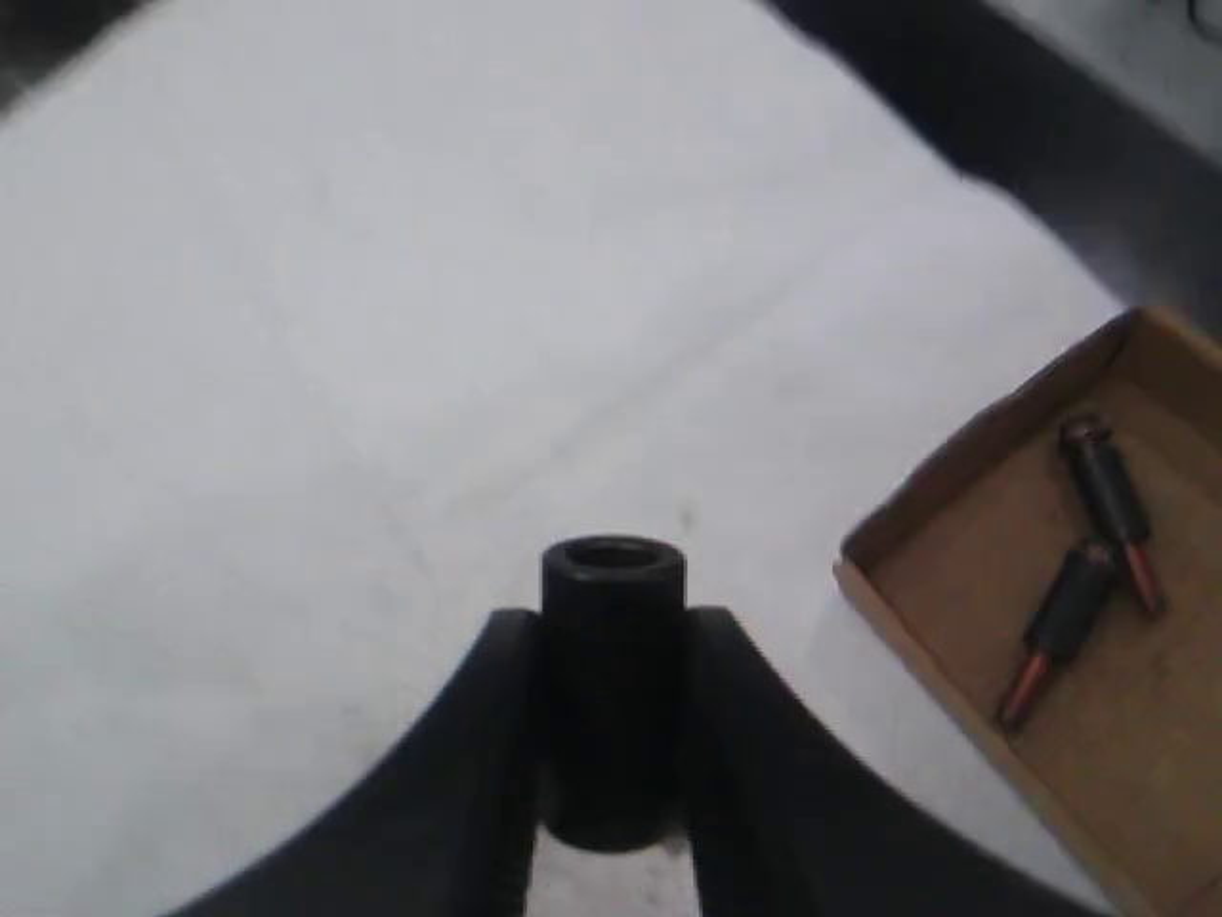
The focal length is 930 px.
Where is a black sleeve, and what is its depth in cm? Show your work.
Pixel: (611, 669)
Edge pixels: (612, 535), (612, 851)
Apparent span = 851 − 535 = 316 px
Real span ≈ 3.7 cm
Depth = focal length × real span ÷ apparent span = 930 × 3.7 ÷ 316 = 10.9 cm
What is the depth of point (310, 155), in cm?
51.0
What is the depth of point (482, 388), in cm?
43.5
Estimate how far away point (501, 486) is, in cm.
41.5
